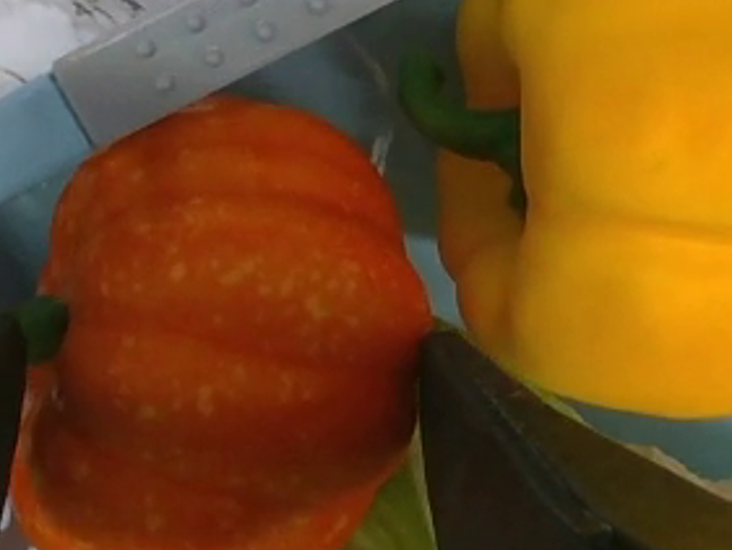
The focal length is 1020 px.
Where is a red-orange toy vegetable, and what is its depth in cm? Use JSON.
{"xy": [217, 415], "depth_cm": 13.1}
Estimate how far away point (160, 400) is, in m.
0.131
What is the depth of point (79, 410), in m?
0.136
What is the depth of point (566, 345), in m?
0.138
